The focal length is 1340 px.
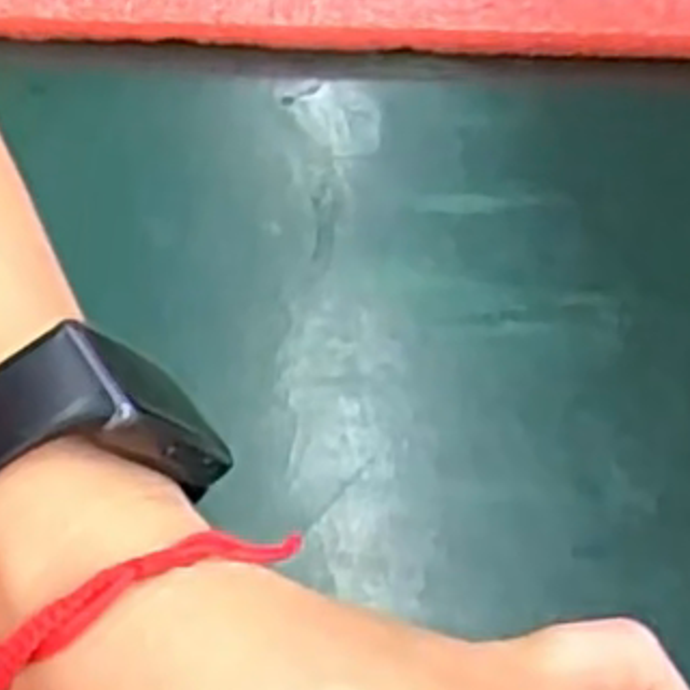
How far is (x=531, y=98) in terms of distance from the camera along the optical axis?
1.139 feet

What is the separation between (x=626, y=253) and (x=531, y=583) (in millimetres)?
89

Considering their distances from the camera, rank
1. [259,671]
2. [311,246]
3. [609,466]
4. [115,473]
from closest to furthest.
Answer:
[259,671]
[115,473]
[609,466]
[311,246]

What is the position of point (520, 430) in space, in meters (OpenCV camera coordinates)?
(0.037, 0.018, 0.297)

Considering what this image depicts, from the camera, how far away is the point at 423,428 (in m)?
0.30

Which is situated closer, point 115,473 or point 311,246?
point 115,473

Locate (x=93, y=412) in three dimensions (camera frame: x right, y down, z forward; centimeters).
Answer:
(-4.1, 1.1, 22.1)

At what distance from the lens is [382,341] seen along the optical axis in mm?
308

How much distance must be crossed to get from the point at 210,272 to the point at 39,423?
0.337ft

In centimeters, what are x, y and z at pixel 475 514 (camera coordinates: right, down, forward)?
(2.6, 3.4, 28.5)

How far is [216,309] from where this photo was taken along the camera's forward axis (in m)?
0.31

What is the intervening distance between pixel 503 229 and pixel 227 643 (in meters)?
0.15

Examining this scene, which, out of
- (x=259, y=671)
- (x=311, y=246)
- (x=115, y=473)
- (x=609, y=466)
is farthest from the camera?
(x=311, y=246)

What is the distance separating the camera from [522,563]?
0.28 m

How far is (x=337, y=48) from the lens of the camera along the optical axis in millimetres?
349

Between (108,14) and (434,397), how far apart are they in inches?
5.27

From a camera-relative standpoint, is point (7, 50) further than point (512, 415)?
Yes

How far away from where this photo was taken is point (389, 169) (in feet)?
1.10

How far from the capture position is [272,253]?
12.56 inches

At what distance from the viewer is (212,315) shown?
30.8 centimetres

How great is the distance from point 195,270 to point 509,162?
0.273 feet

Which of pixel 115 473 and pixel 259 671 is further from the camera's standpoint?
pixel 115 473

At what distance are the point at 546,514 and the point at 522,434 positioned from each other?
1.9 cm
